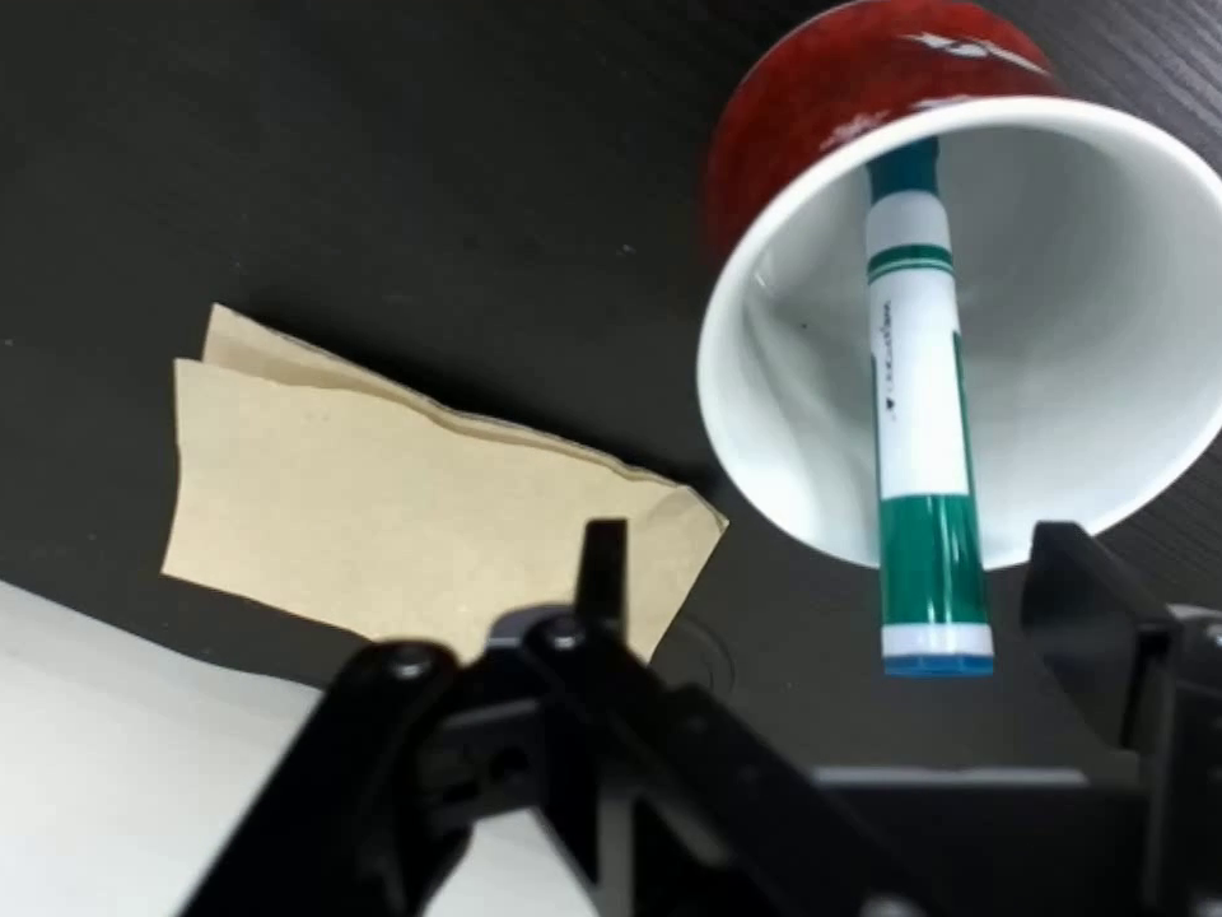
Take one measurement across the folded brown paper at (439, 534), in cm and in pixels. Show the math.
True size ≈ 16.8 cm
Edge pixels: (176, 433), (671, 624)
Size in pixels = √((671 - 176)² + (624 - 433)²) = 531 px
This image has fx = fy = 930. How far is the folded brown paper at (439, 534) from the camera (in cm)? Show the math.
Depth = focal length × true size / size in pixels = 930 × 16.8 / 531 = 29.4 cm
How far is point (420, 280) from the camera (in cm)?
25.5
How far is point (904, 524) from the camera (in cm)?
16.8
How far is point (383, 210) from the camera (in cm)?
24.4
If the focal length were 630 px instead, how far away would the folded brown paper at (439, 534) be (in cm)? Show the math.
Depth = focal length × true size / size in pixels = 630 × 16.8 / 531 = 19.9 cm
